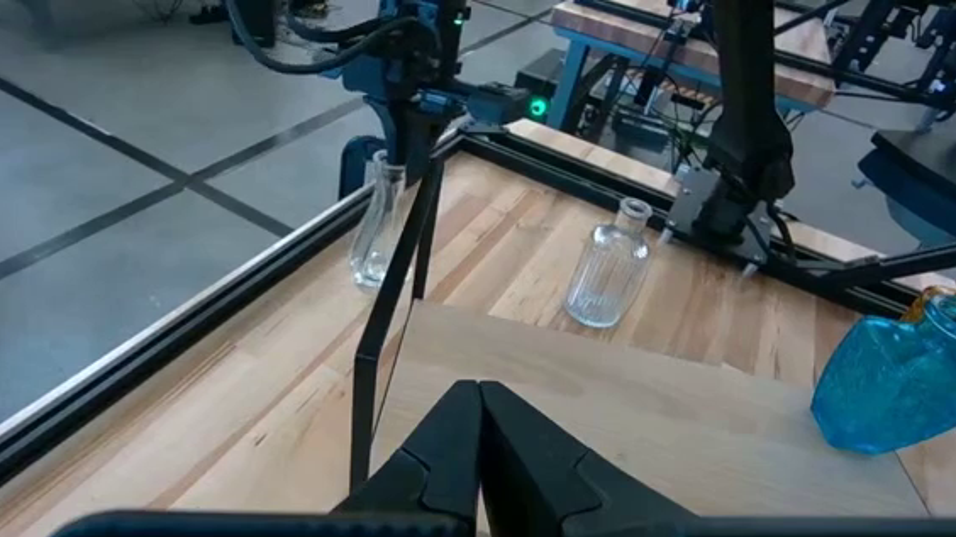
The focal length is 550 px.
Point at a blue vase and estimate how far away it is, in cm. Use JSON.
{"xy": [892, 400], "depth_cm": 38.3}
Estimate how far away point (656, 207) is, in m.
0.743
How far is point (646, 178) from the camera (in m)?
0.823
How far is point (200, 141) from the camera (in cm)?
240.9
